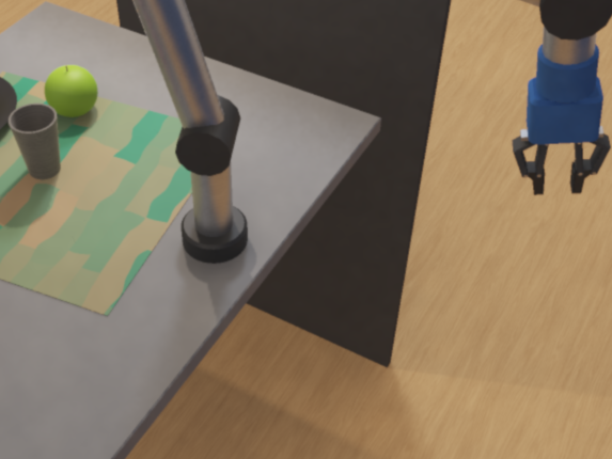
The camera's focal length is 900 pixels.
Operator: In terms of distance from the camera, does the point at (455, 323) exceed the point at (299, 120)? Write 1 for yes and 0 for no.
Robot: 1
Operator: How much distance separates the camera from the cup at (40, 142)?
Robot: 1.23 m
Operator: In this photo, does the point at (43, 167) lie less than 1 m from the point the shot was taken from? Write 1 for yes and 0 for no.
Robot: 0
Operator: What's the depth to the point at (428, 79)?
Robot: 1.58 m
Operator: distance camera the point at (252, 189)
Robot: 1.29 m
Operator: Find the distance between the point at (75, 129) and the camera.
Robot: 1.37 m
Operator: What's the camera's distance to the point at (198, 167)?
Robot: 1.07 m
